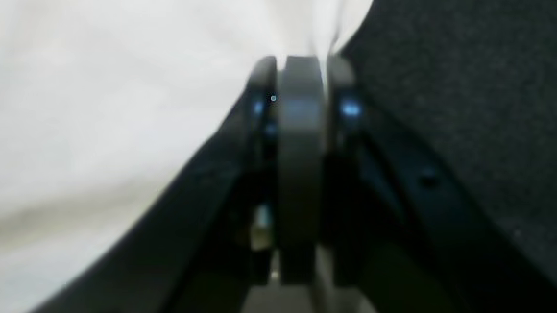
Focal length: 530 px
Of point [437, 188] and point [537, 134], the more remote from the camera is point [537, 134].
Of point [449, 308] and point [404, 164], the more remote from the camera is point [404, 164].
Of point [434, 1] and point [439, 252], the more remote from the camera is point [434, 1].
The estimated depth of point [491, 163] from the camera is 4.6 inches.
